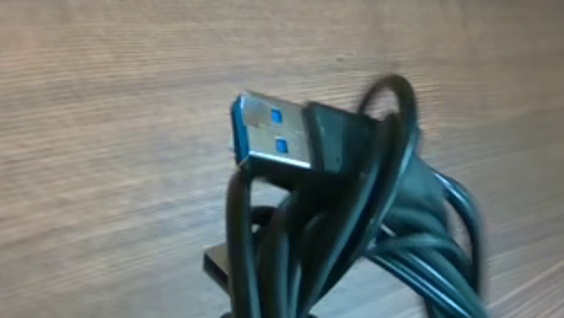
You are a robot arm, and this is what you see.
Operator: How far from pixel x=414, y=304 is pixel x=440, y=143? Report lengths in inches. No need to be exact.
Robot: Roughly 4 inches in a straight line.
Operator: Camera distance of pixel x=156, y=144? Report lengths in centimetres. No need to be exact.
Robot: Roughly 27 centimetres.
